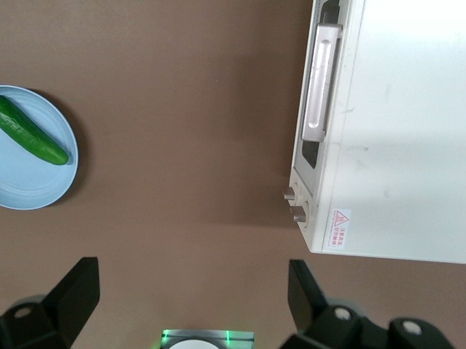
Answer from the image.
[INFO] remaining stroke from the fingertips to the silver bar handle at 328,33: 220 mm
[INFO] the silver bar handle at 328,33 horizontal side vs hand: right
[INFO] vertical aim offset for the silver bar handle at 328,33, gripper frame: 154 mm up
